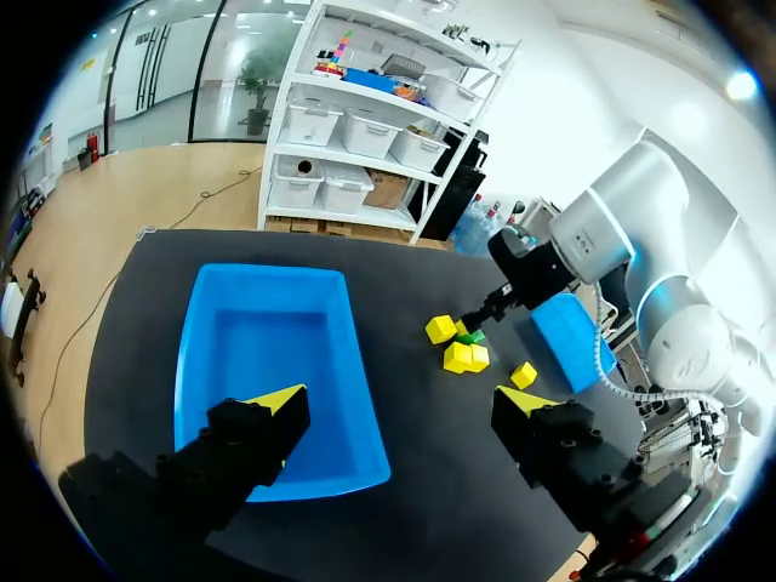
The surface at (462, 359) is 3 centimeters above the table.
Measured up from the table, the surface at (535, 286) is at 15 centimeters.
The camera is 27 centimeters above the table.
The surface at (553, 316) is 5 centimeters above the table.
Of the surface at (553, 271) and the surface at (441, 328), the surface at (441, 328) is lower.
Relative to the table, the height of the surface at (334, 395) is 0 centimeters.
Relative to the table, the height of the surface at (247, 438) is 19 centimeters.
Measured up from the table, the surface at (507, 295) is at 12 centimeters.
